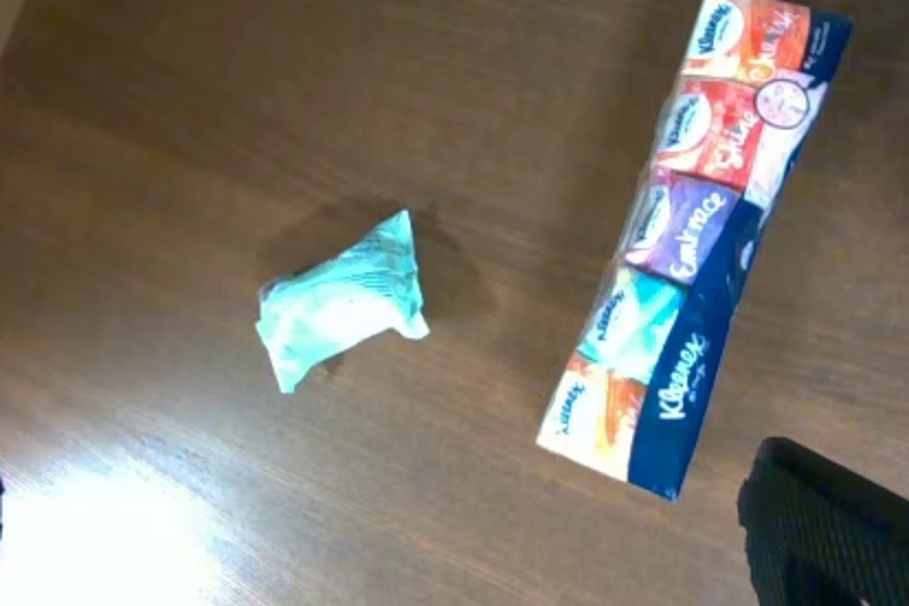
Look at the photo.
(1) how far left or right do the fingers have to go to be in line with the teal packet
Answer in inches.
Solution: left 1.2 in
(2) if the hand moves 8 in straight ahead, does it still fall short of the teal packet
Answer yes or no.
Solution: yes
